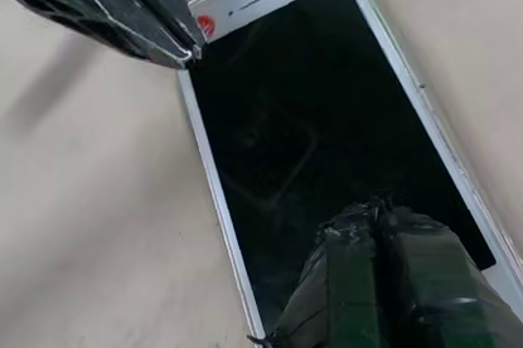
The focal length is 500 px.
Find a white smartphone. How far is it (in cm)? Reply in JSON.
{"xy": [310, 110], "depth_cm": 13.5}
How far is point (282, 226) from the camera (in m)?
0.13
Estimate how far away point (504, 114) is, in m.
0.12
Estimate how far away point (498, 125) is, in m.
0.12
